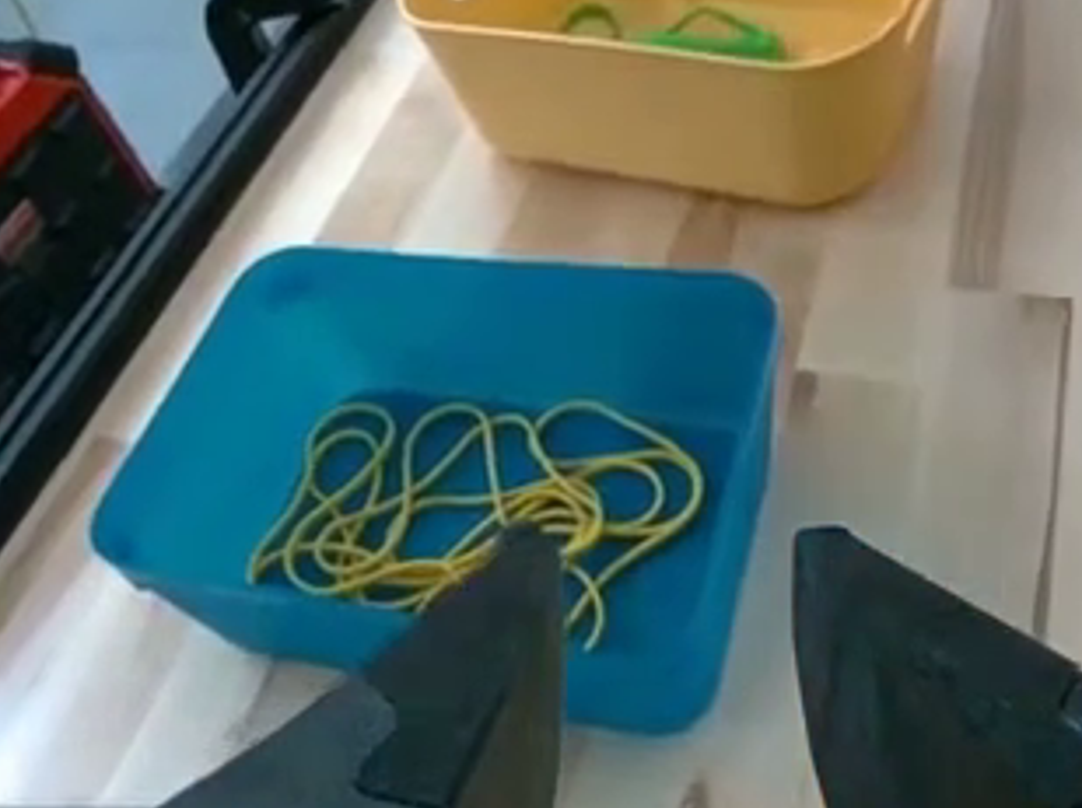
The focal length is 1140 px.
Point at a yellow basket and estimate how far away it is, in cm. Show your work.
Pixel: (719, 124)
Edges: (403, 12), (932, 32)
Size in pixels = √((932 - 403)² + (32 - 12)²) = 529 px
Physical size ≈ 20.5 cm
Distance from the camera = focal length × physical size / size in pixels = 1140 × 20.5 / 529 = 44.2 cm
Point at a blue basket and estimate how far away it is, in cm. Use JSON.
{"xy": [400, 330], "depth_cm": 40.0}
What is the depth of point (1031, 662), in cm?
7.6
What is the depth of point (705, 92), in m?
0.40
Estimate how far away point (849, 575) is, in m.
0.09
